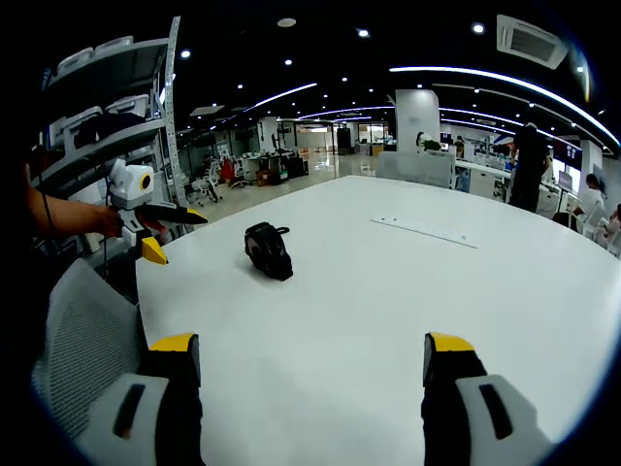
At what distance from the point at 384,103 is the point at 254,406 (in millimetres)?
7047

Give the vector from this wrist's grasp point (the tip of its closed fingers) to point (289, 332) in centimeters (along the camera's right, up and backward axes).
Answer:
(-3.6, -5.8, -12.0)

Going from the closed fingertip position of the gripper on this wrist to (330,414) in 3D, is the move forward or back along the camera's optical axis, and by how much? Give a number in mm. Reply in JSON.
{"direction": "forward", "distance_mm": 19}

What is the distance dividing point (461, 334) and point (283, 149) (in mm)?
5854

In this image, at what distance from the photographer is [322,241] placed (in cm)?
46.2

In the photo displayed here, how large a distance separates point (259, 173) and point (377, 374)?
529.4cm

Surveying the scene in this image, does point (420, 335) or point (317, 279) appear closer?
point (420, 335)

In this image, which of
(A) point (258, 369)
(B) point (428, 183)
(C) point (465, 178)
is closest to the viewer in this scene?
(A) point (258, 369)

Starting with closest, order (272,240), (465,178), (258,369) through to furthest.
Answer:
(258,369), (272,240), (465,178)

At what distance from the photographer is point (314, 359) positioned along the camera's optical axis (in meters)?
0.21

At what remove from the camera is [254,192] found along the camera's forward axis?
435.4 centimetres

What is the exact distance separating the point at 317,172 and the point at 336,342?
17.960ft

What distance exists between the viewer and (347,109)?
5.36 m

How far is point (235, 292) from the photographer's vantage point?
32.1 centimetres

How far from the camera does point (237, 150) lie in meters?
5.70

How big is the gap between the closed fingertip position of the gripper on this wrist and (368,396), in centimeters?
11.3

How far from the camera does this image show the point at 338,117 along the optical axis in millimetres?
5479

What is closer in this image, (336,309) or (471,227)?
(336,309)

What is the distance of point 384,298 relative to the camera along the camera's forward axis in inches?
11.20

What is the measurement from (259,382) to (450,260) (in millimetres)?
389

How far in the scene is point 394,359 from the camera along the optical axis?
0.632ft

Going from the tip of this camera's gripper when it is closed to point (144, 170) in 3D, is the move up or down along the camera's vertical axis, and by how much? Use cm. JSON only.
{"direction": "up", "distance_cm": 17.3}

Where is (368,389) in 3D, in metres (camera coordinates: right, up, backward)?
(0.056, -0.154, -0.165)

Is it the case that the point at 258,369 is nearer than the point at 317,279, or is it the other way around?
the point at 258,369

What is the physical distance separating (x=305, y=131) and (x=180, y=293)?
624.5 cm

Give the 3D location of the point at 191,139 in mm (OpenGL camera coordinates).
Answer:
(-3813, 3128, -5007)

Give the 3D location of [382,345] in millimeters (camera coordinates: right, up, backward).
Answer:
(82, -127, -214)
